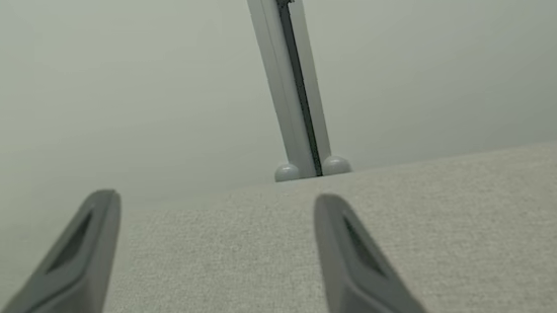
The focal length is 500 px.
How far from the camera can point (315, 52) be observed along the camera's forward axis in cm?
66.7

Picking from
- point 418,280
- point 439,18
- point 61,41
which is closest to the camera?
point 418,280

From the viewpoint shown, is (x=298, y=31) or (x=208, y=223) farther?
(x=298, y=31)

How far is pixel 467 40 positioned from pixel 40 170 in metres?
0.667

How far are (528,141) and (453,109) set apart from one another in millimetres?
107

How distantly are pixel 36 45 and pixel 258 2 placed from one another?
1.085 feet

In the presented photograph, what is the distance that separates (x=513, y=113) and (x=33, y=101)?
684 mm

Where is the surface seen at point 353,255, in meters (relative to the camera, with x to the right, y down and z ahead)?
(0.014, 0.018, 0.091)

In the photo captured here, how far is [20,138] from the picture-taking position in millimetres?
766

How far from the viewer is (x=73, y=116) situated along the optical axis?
2.430 feet

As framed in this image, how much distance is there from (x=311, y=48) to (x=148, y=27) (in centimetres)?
22.3

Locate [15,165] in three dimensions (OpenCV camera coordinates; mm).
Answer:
(-443, 14, 791)

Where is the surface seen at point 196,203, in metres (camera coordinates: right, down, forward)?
(-0.076, 0.043, 0.450)

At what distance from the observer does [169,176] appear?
76.8cm

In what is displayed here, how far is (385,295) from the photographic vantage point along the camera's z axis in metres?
0.083

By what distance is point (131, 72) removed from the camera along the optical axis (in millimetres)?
699

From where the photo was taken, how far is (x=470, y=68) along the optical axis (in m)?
0.655

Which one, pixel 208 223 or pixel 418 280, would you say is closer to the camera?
pixel 418 280

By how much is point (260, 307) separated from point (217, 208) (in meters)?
0.152

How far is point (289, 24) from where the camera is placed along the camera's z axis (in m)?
0.672

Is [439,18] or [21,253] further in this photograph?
[439,18]

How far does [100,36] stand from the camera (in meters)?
0.681

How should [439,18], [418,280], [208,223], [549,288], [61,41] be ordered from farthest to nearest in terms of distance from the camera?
[61,41], [439,18], [208,223], [418,280], [549,288]
